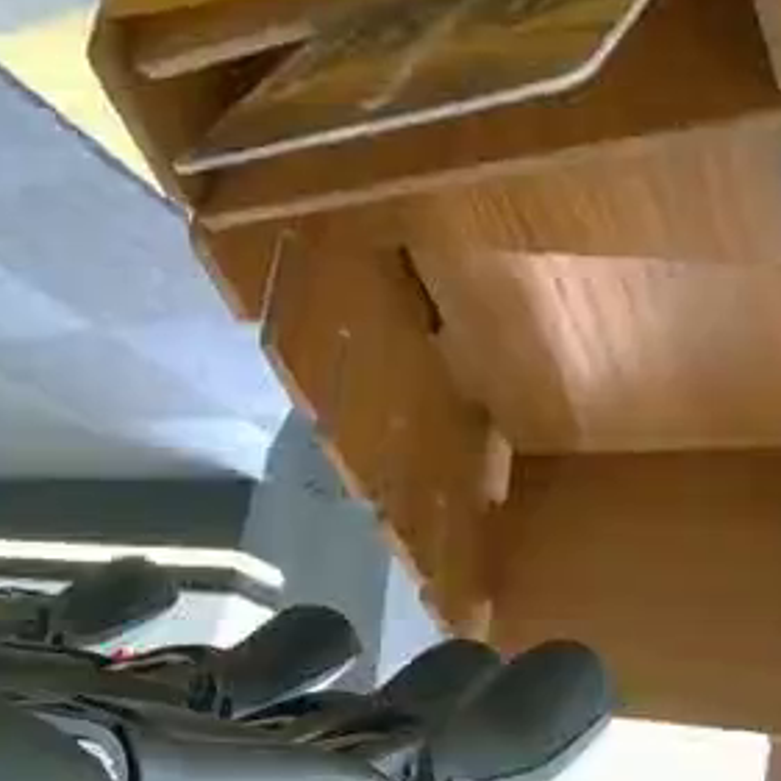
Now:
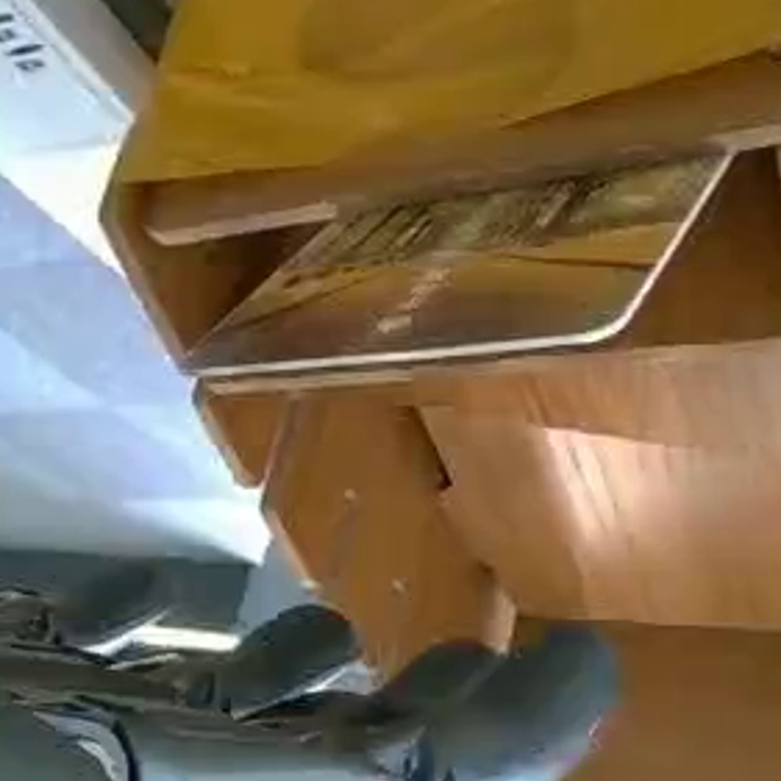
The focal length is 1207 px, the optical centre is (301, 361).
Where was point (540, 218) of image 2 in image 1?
[511, 5]
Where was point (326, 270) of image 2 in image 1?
[308, 73]
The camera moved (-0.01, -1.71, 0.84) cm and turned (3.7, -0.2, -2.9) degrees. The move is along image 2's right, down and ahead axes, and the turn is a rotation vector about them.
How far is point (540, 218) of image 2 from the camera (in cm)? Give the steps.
In image 1: (511, 5)
Lens distortion: small
Corrected for the turn = (511, 5) rotated by (-3.7, 0.2, 2.9) degrees = (527, 99)
Parallax in y = 99 − 218 = -119 px
Pixels from centre = 99 − 361 = -262 px
Depth = (focal length × move down − pixels from centre × move ahead) ÷ parallax = (1207 × (-1.71) − (-262) × 0.84) ÷ (-119) = (-2063.97 − (-220.08)) ÷ (-119) = -1843.89 ÷ (-119) = 15.5 cm
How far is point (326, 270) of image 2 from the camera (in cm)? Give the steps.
In image 1: (308, 73)
Lens distortion: small
Corrected for the turn = (308, 73) rotated by (-3.7, 0.2, 2.9) degrees = (325, 155)
Parallax in y = 155 − 270 = -115 px
Pixels from centre = 155 − 361 = -206 px
Depth = (focal length × move down − pixels from centre × move ahead) ÷ parallax = (1207 × (-1.71) − (-206) × 0.84) ÷ (-115) = (-2063.97 − (-173.04)) ÷ (-115) = -1890.93 ÷ (-115) = 16.4 cm
